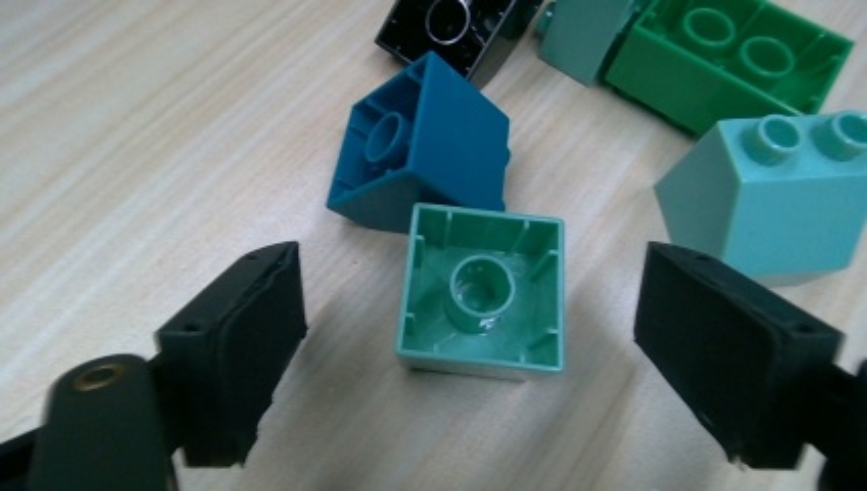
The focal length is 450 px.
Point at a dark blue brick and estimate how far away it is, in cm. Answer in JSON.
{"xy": [424, 144], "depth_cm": 9.2}
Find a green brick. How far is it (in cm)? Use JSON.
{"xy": [728, 54], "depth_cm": 12.1}
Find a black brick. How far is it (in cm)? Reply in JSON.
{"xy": [450, 27], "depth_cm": 12.4}
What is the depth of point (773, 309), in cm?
6.2
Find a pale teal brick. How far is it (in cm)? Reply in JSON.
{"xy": [784, 195], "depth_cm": 9.4}
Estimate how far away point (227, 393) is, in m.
0.062
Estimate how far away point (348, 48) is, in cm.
13.9
